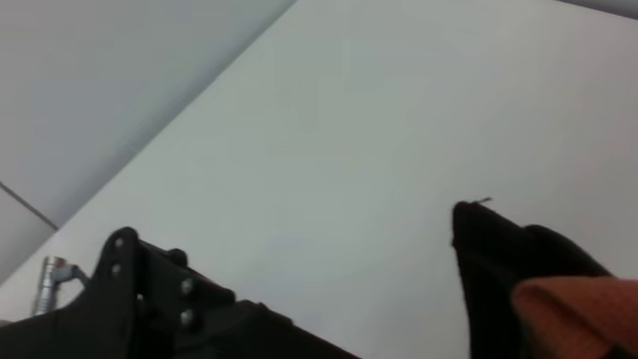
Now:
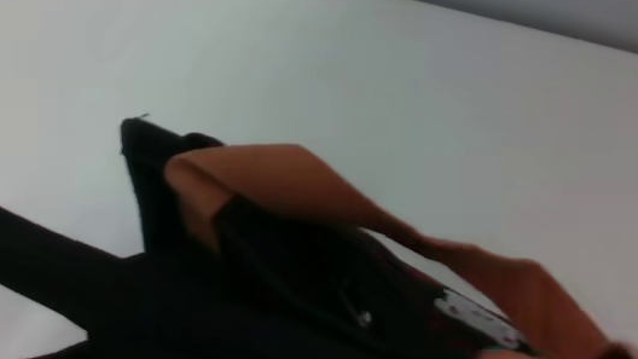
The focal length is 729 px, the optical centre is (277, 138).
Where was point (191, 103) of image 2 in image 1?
[466, 161]
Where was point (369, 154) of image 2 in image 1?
out of view
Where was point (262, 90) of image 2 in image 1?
[556, 152]
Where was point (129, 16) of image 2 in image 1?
[396, 58]
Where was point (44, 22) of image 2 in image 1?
[306, 61]
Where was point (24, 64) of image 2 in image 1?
[285, 104]
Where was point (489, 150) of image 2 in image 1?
out of view
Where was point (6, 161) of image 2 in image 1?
[263, 205]
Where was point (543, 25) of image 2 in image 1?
out of view
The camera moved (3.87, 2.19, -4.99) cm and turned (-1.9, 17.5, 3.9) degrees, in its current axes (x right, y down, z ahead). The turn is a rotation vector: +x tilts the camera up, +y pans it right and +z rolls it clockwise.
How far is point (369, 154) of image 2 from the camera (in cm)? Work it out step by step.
Match in image 1: out of view, so can't triangulate
Estimated depth ≈ 47.4 cm
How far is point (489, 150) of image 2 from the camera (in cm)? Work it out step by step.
Match in image 1: out of view, so can't triangulate
Estimated depth ≈ 44.4 cm
